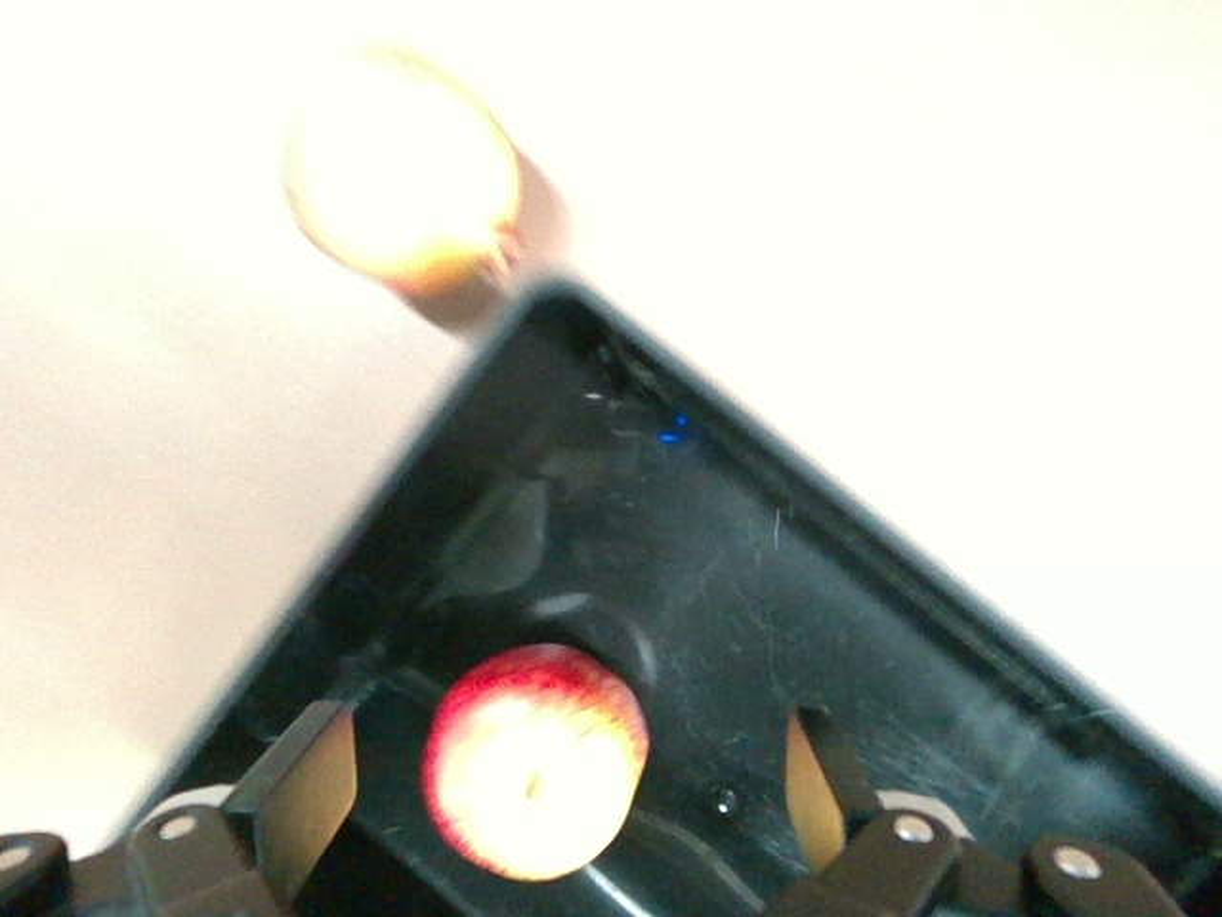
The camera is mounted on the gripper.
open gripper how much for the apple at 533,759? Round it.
Maybe 7 centimeters.
